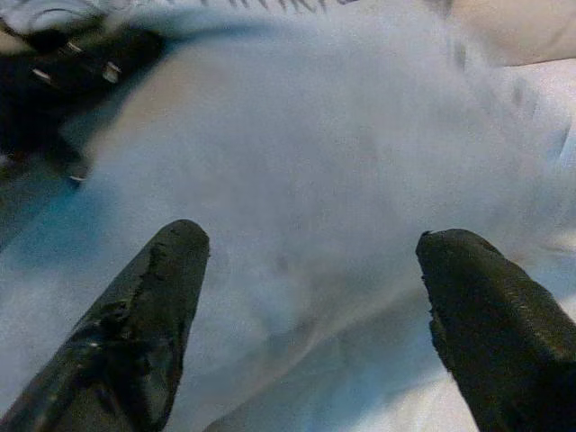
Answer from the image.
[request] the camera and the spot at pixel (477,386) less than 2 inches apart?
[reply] Nope.
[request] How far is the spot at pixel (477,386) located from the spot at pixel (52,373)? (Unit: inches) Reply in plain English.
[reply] Roughly 3.0 inches in a straight line.
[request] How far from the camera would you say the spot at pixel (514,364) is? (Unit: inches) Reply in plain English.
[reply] 2.5 inches.
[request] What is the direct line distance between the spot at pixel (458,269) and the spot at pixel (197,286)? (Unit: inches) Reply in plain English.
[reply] Around 2.4 inches.
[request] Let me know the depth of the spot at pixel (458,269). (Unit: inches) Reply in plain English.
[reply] 3.2 inches, roughly.
